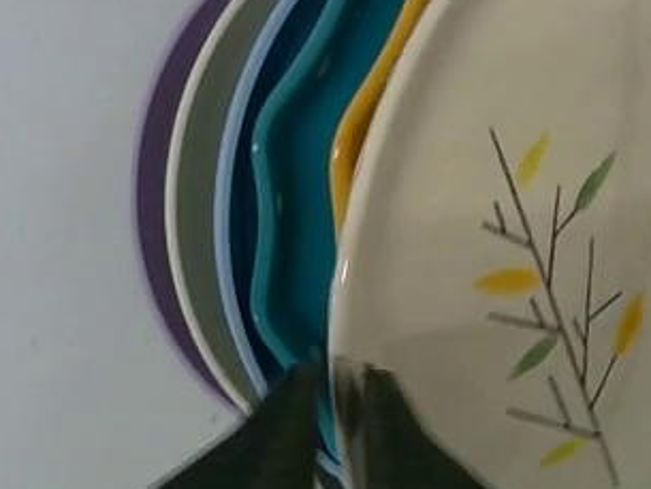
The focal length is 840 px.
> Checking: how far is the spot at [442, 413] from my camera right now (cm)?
17.1 centimeters.
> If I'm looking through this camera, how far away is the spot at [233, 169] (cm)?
22.3 centimeters.
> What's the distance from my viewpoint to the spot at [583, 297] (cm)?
18.8 centimeters.
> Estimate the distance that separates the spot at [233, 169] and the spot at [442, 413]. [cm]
8.9 centimeters.
